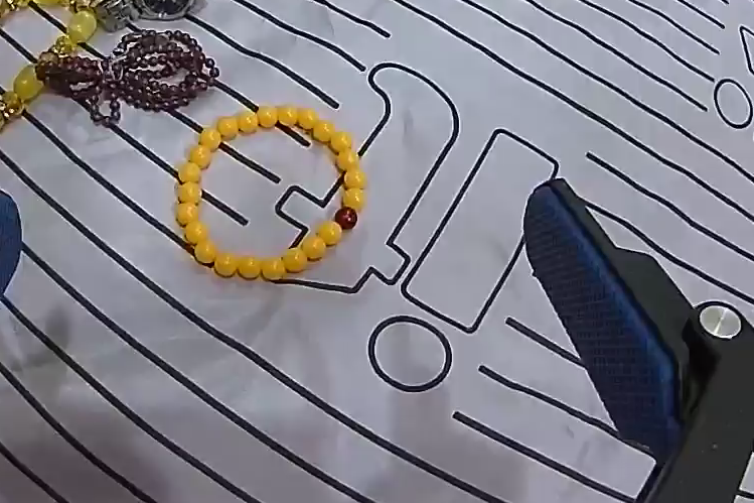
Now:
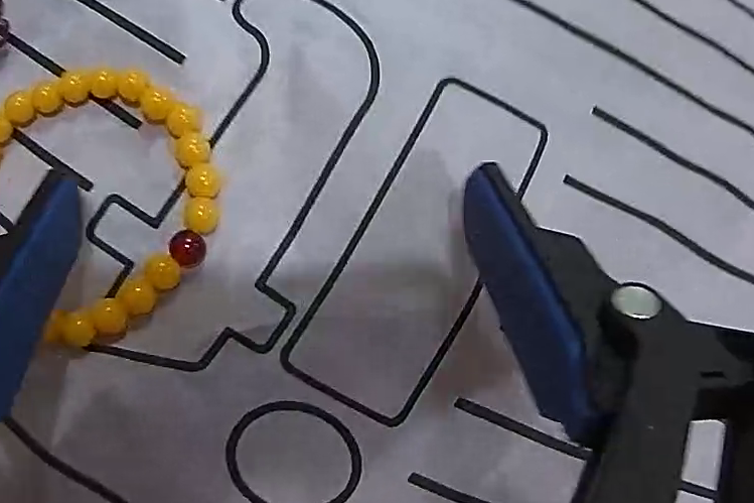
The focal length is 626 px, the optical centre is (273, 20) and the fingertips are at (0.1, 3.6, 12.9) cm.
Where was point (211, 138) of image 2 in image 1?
[358, 155]
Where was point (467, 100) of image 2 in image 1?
[510, 143]
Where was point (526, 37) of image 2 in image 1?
[547, 108]
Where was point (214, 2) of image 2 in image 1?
[357, 72]
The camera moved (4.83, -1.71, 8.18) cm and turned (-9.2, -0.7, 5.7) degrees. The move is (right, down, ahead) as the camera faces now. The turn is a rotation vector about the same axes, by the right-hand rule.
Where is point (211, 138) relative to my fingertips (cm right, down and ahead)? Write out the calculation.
Same point in image 1: (358, 155)
Lens distortion: small
With the camera's turn undone = (358, 155) rotated by (9.2, 0.7, -5.7) degrees = (372, 44)
Shift in x = 372 - 211 = 161 px
Pixels from centre = 372 - 273 = 99 px
Depth = (focal length * move right - pixels from centre * move ahead) / shift = (626 * 4.83 - 99 * 8.18) / 161 = (3023.58 - 809.82) / 161 = 2213.76 / 161 = 13.8 cm
Right of the camera = (x - centre x) * depth / focal length = (211 - 273) * 13.8 / 626 = -1.4 cm
Down from the camera = (y - centre y) * depth / focal length = (138 - 20) * 13.8 / 626 = 2.6 cm
From the fingertips = (right, down, depth) - fingertips = (-1.4, 2.6, 13.8) - (0.1, 3.6, 12.9) = (-1.5, -1.0, 0.9) cm
Would closing now pinch that exact spot? maybe
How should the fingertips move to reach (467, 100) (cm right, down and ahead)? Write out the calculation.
Same point in image 1: (510, 143)
Lens distortion: too large to triangulate
Depth by eye ~ 13.7 cm
Right of the camera ~ 4.4 cm
Down from the camera ~ 1.8 cm
From the fingertips = (right, down, depth) - fingertips = (4.4, 1.8, 13.7) - (0.1, 3.6, 12.9) = (4.3, -1.8, 0.8) cm
Would closing now pinch that exact spot? maybe
